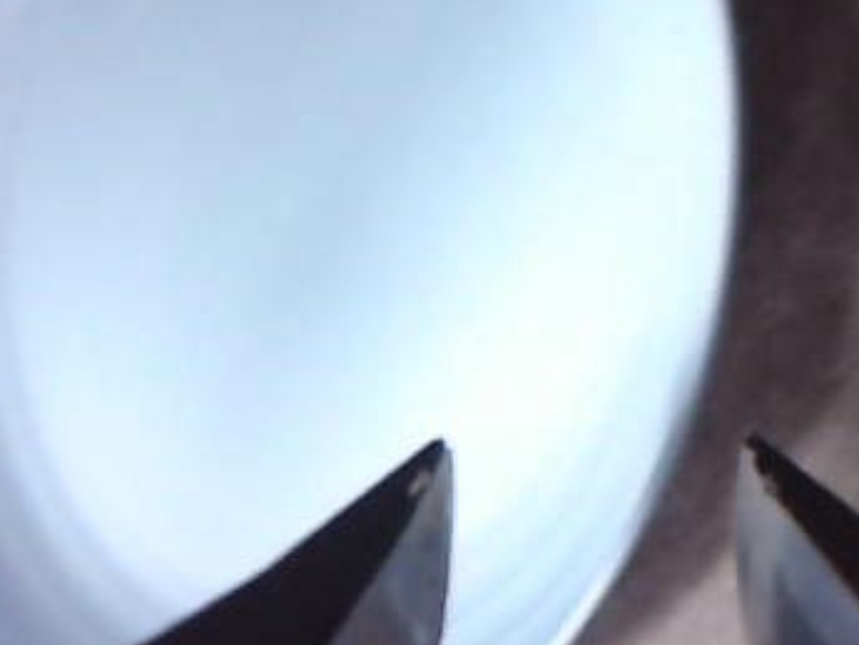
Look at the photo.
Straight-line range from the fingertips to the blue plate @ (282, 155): 0.10 meters.
